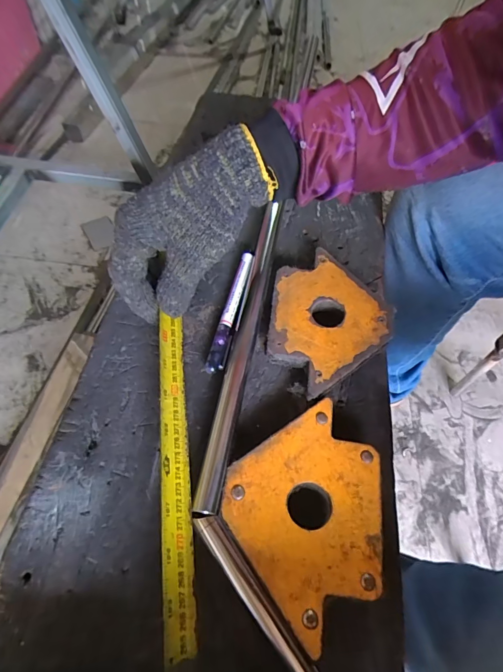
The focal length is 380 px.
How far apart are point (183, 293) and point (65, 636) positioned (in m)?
0.23

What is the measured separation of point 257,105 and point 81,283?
20.78 inches

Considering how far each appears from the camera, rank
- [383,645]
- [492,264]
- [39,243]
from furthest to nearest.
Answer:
[39,243] → [492,264] → [383,645]

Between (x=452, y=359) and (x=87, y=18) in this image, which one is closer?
(x=452, y=359)

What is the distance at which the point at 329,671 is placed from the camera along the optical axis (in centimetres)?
21.5

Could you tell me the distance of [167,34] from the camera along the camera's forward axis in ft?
4.79

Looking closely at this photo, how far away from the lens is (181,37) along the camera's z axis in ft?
4.78

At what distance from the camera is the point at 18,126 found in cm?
113.2

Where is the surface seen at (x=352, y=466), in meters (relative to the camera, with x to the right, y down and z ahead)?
(0.069, 0.089, 0.262)

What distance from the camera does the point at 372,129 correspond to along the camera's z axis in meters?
0.27

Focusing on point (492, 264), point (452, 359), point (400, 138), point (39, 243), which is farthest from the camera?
point (39, 243)

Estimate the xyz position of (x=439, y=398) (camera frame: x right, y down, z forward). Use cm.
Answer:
(36.7, 12.3, 74.9)

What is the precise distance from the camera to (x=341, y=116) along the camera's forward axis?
0.26m

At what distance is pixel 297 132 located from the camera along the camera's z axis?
260 millimetres

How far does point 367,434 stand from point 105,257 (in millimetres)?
781

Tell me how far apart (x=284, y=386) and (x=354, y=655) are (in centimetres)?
17.2

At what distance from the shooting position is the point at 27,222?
0.90 metres

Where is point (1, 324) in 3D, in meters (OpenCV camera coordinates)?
(-0.500, -0.024, 0.767)

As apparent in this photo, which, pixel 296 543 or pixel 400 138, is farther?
pixel 400 138

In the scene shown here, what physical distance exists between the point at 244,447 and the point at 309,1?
2.34 metres

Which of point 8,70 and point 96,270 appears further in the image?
point 8,70

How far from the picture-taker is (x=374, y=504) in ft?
0.82

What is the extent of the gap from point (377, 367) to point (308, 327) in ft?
0.22
